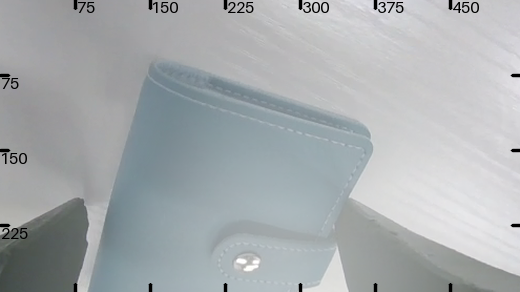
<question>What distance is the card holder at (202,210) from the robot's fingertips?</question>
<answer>Roughly 0.023 m.</answer>
